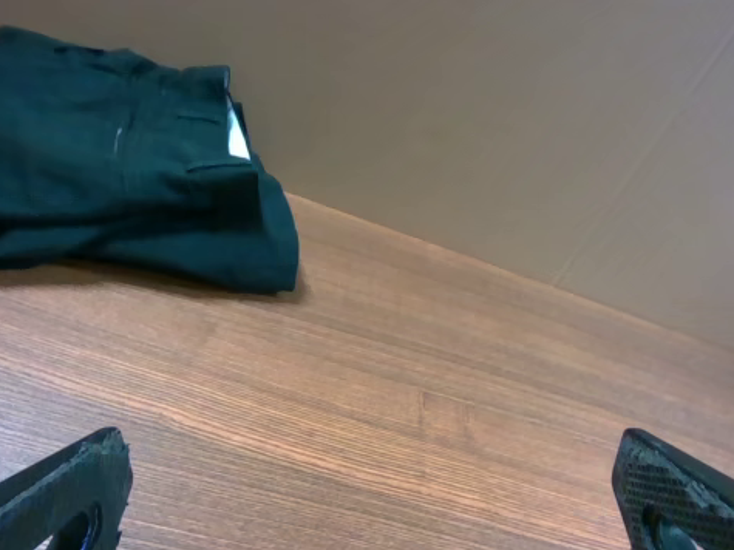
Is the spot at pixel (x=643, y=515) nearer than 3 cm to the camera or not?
No
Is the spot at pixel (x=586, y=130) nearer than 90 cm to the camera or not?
Yes
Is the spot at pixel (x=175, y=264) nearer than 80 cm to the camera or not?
Yes
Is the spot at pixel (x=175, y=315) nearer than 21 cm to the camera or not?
No
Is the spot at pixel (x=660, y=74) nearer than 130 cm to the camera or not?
Yes
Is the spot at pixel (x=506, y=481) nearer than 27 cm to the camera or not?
No
